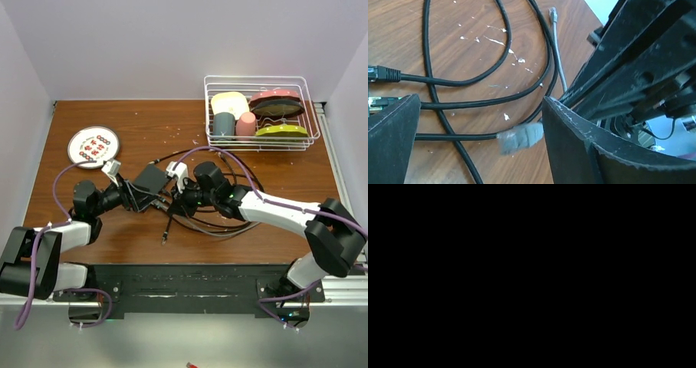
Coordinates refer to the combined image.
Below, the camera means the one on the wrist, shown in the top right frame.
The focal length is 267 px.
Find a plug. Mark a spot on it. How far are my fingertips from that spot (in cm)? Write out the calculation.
Where the fingertips would meet: at (479, 101), depth ≈ 14.8 cm
Plug: at (521, 137), depth ≈ 15.3 cm
Forward = object depth − fingertip depth = 15.3 − 14.8 = 0.5 cm
Right of the fingertips ≈ 2.4 cm
Down from the fingertips ≈ 2.2 cm
Total distance = √(forward² + right² + down²) = √(0.5² + 2.4² + 2.2²) = 3.3 cm
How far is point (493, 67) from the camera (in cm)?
35.1
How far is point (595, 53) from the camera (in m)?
0.183
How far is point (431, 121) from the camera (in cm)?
26.0
